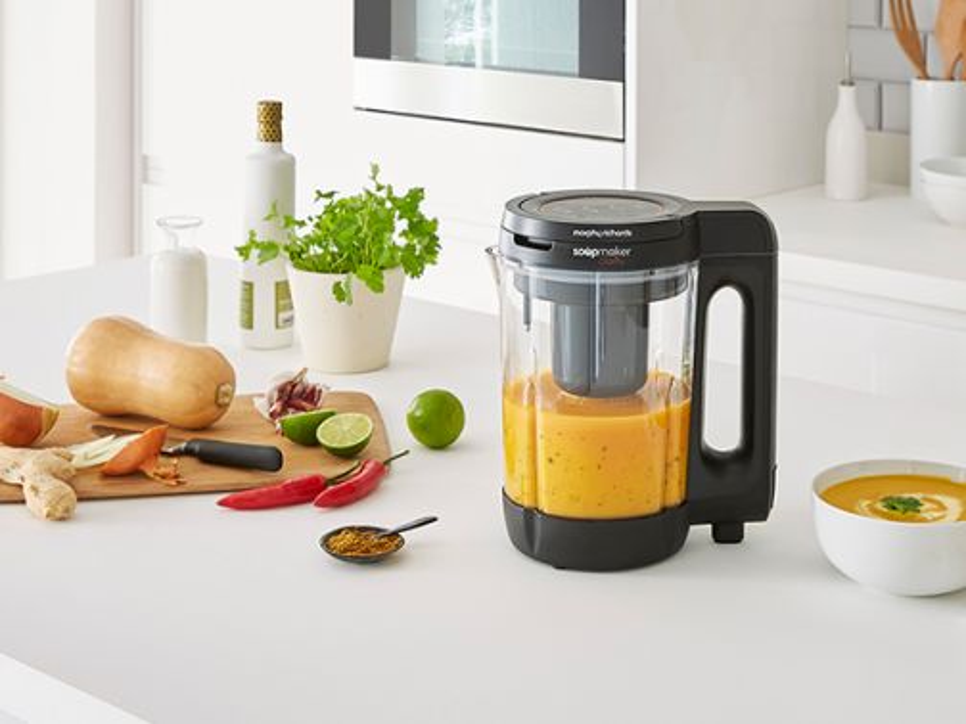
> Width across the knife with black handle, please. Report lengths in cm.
2
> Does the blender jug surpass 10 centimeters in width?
yes
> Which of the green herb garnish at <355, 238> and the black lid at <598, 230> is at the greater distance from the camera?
green herb garnish
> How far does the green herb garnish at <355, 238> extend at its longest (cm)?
21
